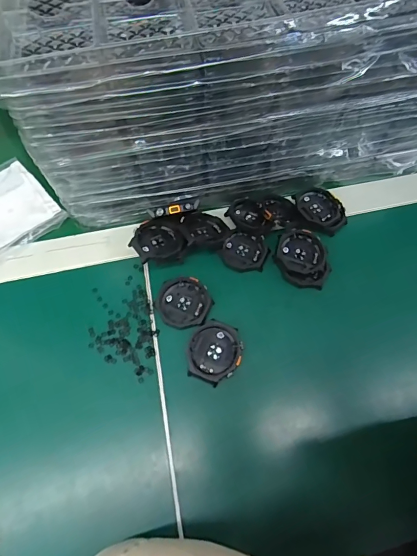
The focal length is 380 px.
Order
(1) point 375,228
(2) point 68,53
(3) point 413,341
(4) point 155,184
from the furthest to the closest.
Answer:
(3) point 413,341
(1) point 375,228
(4) point 155,184
(2) point 68,53

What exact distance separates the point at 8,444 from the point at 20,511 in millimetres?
48

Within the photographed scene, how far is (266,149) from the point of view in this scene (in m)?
0.376

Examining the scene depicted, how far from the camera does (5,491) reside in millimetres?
333

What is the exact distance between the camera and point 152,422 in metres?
0.348

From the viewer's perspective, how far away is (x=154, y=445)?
341 mm

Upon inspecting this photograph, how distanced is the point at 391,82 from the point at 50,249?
385 mm

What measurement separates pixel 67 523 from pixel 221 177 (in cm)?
32.5

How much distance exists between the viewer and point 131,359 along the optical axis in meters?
0.365

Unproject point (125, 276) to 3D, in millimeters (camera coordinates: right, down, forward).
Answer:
(-83, -5, 397)

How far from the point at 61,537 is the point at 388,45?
1.520ft

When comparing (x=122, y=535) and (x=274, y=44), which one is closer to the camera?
(x=274, y=44)

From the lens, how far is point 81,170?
1.138 feet

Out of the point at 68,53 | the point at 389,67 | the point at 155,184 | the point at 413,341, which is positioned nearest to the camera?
the point at 68,53

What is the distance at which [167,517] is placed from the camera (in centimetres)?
32.1

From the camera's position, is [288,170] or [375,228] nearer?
[288,170]

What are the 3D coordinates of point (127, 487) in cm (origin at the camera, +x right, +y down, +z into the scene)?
(-6.1, 16.0, 33.4)

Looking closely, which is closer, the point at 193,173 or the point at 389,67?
the point at 389,67

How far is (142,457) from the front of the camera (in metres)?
0.340

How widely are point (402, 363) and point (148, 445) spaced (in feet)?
1.641

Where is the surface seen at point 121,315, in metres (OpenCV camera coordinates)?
(-0.082, 0.033, 0.381)

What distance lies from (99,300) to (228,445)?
40.2 centimetres

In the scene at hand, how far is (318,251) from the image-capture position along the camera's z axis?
39.1 cm
